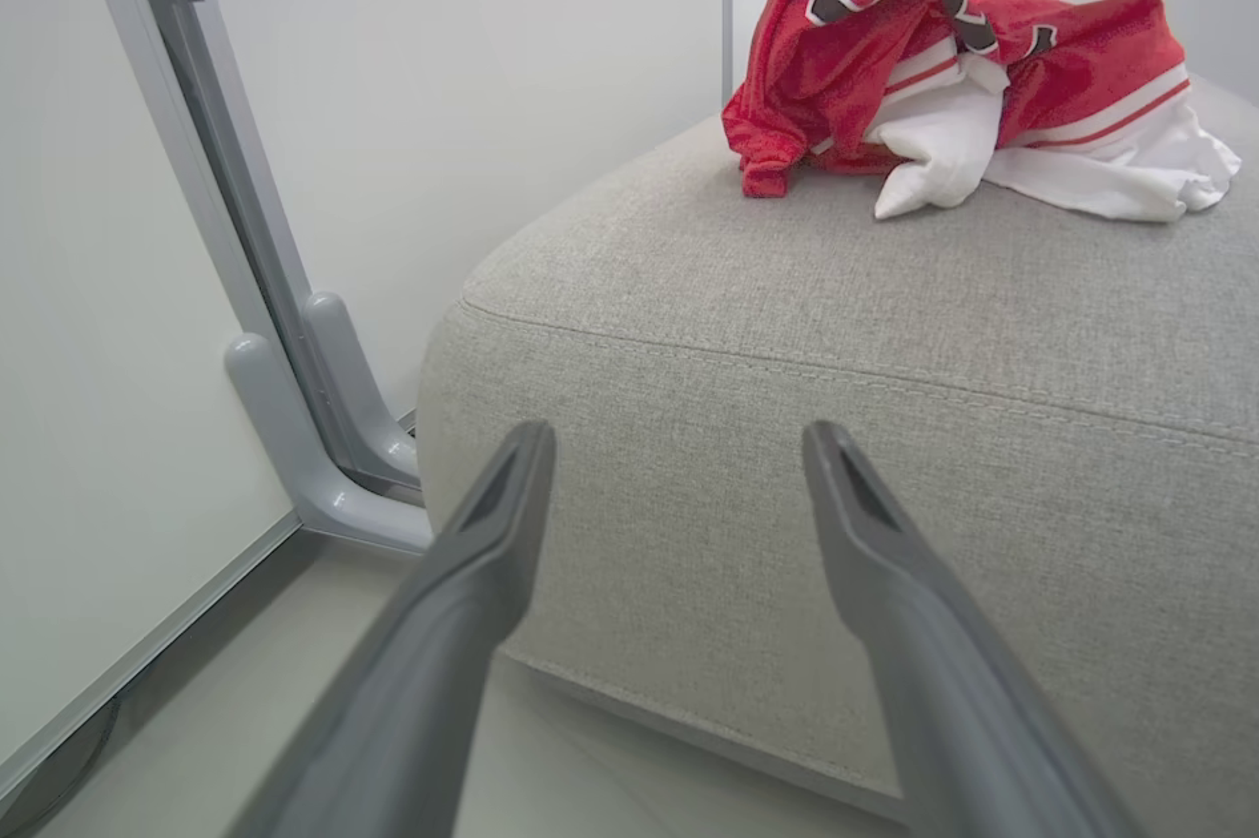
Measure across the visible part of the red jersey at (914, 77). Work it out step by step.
Real span: about 20.8 cm
Edge pixels: (747, 77), (1189, 79)
Apparent span = sqrt((1189 - 747)^2 + (79 - 77)^2) = 442 px
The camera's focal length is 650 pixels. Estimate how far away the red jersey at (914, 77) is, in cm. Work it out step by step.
Distance from the camera = focal length * real span / apparent span = 650 * 20.8 / 442 = 30.6 cm
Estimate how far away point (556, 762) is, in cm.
46.1
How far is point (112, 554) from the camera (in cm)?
43.9
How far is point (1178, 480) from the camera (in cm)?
21.4
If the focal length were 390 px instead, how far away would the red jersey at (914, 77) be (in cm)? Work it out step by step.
Distance from the camera = focal length * real span / apparent span = 390 * 20.8 / 442 = 18.4 cm
